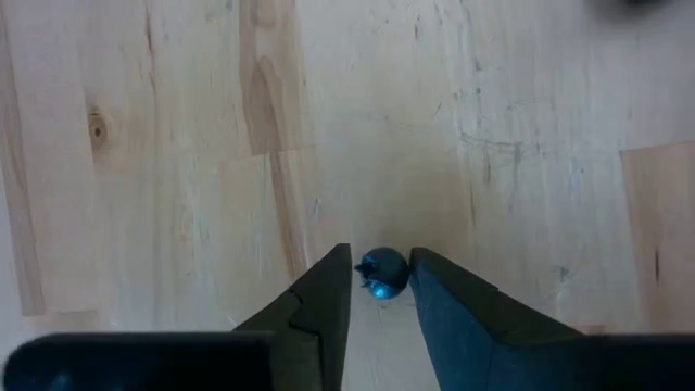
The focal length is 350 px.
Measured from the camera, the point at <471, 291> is 7.4 centimeters away.
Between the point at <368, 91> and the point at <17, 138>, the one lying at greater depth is the point at <17, 138>.
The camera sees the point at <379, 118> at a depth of 10.8 centimeters.
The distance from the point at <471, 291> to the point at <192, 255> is 9.4 centimeters.
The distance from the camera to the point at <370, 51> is 10.8 centimeters.
